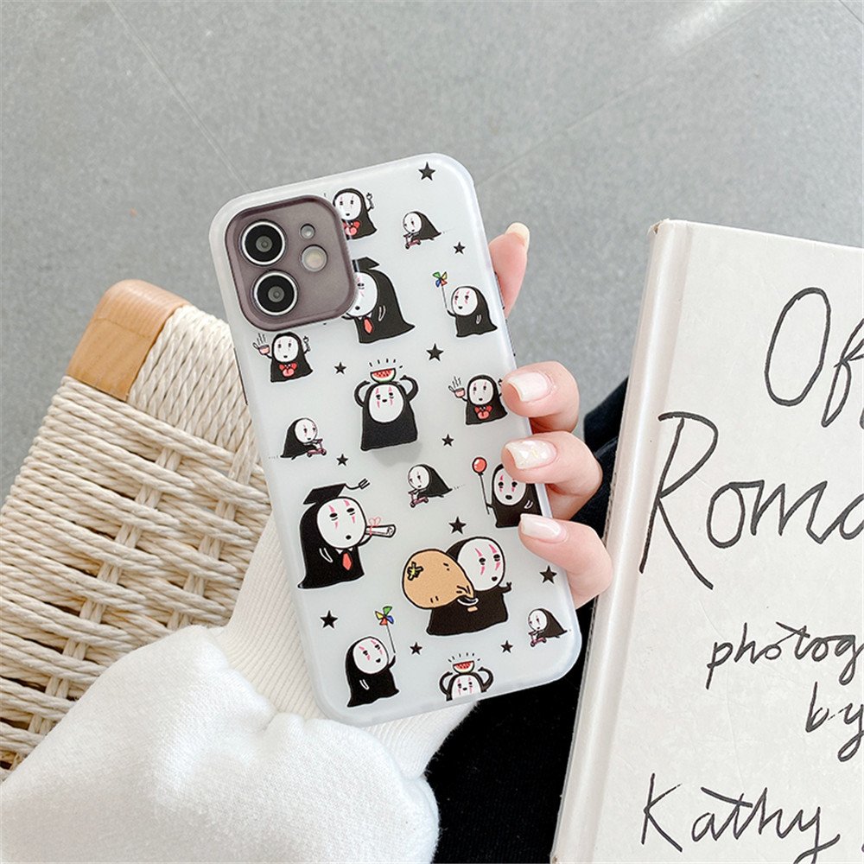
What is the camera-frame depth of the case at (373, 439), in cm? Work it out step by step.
Edges: (331, 174), (457, 704)
True span across the line of sight: about 15.1 cm
Apparent span = sqrt((457 - 331)^2 + (704 - 174)^2) = 545 px
Focal length: about 860 px
Distance = focal length * true span / apparent span = 860 * 15.1 / 545 = 23.8 cm
